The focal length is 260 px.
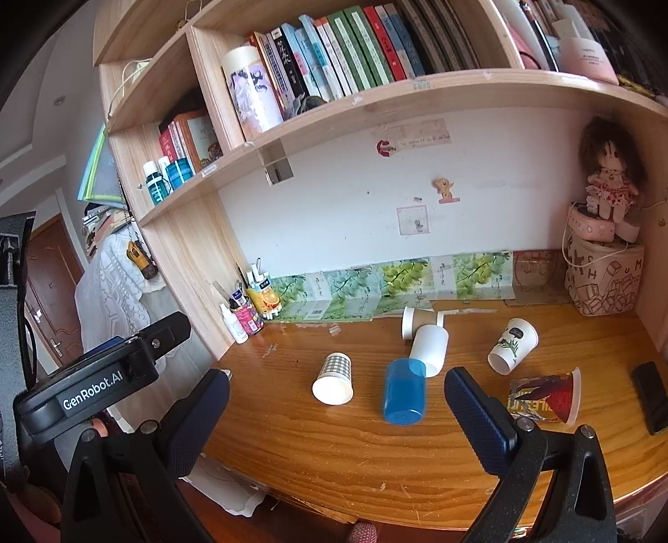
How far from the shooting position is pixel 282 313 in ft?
2.70

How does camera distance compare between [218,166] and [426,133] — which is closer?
[218,166]

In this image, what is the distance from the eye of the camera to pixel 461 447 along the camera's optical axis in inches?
11.77

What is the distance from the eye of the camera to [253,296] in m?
0.76

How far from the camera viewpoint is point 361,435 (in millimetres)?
378

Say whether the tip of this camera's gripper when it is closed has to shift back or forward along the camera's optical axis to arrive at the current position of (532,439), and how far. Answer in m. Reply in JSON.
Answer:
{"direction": "back", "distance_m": 0.075}

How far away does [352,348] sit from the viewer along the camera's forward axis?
1.895ft

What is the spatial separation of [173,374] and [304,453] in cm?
51.4

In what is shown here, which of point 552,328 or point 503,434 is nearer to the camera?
point 503,434

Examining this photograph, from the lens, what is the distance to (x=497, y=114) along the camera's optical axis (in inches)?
14.12

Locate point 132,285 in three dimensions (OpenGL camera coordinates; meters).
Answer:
(-0.542, 0.025, -0.519)

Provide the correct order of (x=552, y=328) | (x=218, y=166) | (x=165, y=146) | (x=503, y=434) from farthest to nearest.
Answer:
1. (x=165, y=146)
2. (x=552, y=328)
3. (x=218, y=166)
4. (x=503, y=434)

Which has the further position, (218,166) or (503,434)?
(218,166)

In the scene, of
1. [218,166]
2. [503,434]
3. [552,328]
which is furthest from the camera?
[552,328]

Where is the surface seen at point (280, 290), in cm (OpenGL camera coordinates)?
(-19.4, 1.7, -85.4)

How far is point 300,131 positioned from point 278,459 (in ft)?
1.67

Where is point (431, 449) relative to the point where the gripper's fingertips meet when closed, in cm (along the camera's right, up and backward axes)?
(13.8, -19.2, -18.7)

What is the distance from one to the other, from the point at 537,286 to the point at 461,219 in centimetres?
27.1

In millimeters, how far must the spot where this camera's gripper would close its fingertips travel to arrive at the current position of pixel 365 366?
404

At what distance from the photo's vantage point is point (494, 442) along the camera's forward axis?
6.4cm

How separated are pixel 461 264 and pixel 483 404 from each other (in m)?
0.58

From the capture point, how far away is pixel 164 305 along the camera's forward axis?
0.63 meters

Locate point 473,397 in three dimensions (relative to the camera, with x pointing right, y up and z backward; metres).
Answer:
(0.052, -0.039, -0.083)

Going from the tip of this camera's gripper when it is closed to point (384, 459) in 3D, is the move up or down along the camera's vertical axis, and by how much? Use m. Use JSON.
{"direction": "down", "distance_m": 0.212}

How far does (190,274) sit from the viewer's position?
632mm

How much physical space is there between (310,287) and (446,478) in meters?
0.64

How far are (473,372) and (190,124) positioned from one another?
0.84 meters
